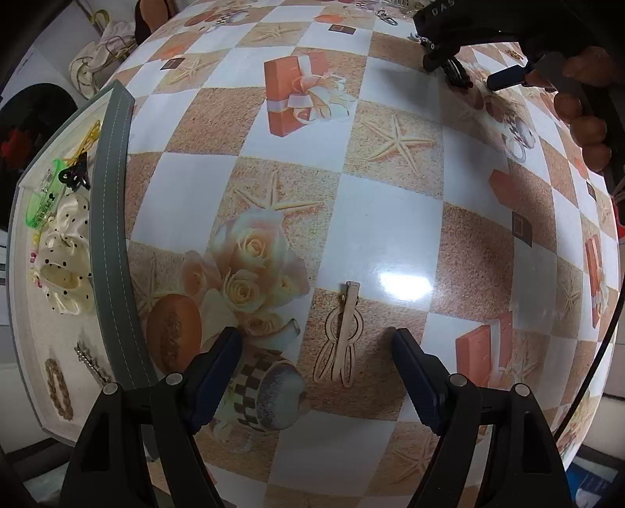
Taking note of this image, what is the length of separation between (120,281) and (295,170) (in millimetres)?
127

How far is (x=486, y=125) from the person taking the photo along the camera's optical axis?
13.7 cm

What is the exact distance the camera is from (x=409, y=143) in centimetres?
13.3

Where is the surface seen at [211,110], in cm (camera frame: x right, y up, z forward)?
(-7.6, 11.5, 13.8)

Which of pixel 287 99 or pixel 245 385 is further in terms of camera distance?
pixel 287 99

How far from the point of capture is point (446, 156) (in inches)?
5.20

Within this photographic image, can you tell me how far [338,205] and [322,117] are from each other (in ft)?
0.21

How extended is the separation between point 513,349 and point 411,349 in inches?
3.95

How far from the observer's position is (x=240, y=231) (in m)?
0.13

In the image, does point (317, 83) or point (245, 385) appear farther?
point (317, 83)

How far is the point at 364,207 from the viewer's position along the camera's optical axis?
0.419 feet

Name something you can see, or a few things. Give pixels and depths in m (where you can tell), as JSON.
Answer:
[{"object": "green bangle", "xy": [42, 203]}, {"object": "braided band", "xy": [58, 389]}, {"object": "grey-rimmed tray", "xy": [113, 242], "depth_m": 0.112}, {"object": "gold cut-out hair clip", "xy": [341, 339], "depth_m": 0.119}, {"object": "cream dotted scrunchie", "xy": [66, 266]}]

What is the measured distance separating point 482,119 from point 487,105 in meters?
0.03

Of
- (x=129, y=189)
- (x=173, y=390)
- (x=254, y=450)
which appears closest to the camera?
(x=173, y=390)

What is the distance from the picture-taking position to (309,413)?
114 mm

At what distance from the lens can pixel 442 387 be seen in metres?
0.07

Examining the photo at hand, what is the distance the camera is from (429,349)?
4.64 inches

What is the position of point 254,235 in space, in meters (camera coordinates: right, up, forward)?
(-0.033, 0.017, 0.126)
